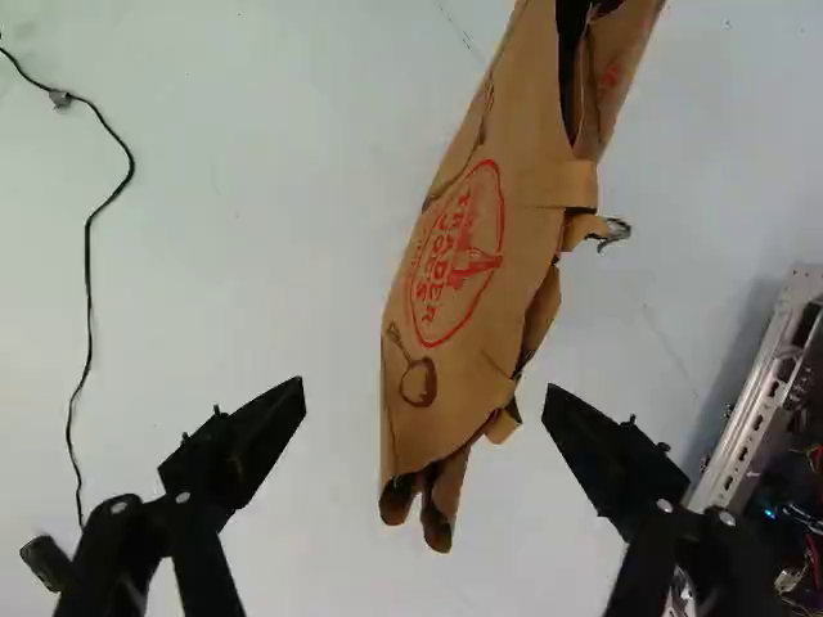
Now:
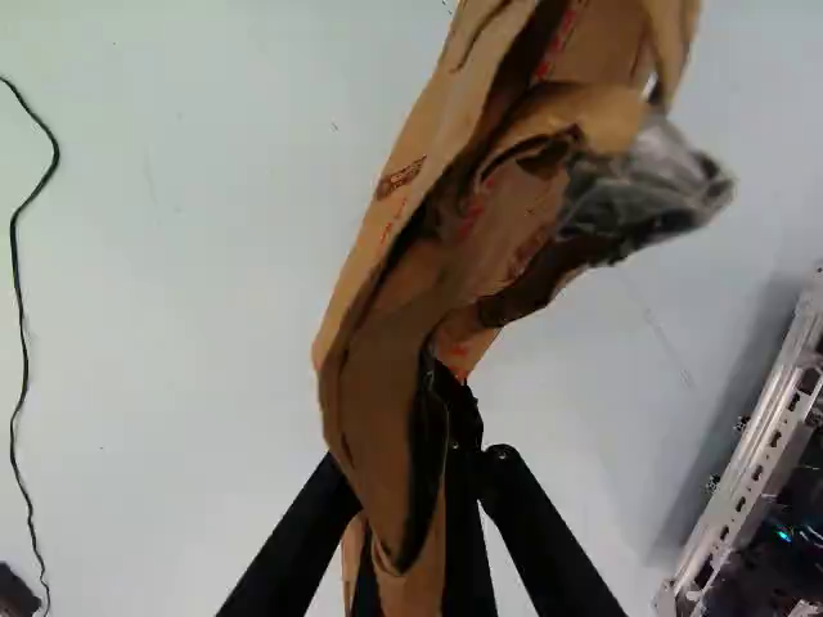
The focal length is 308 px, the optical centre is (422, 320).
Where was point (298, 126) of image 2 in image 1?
[344, 145]
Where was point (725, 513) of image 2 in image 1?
[715, 491]
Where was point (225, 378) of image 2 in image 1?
[270, 360]
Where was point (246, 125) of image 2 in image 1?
[300, 143]
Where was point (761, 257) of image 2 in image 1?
[747, 261]
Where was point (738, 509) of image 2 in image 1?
[727, 487]
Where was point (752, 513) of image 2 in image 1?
[739, 489]
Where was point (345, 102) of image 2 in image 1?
[384, 125]
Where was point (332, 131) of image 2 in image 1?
[372, 150]
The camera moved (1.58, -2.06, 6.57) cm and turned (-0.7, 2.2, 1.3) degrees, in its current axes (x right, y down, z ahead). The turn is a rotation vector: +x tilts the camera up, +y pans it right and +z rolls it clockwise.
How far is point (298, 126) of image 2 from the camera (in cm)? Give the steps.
Match in image 1: (344, 145)
Lens distortion: small
Without the rotation = (344, 145) rotated by (0.7, -2.2, -1.3) degrees = (327, 140)
Shift in x = 327 - 298 = 29 px
Pixels from centre = 327 - 422 = -95 px
Depth = (focal length · move right - pixels from centre · move ahead) / shift = (308 · 1.58 - (-95) · 6.57) / 29 = (486.64 - (-624.15)) / 29 = 1110.79 / 29 = 38.3 cm
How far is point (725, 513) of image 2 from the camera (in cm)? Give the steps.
Match in image 1: (715, 491)
Lens distortion: too large to triangulate
Depth ≈ 39.1 cm
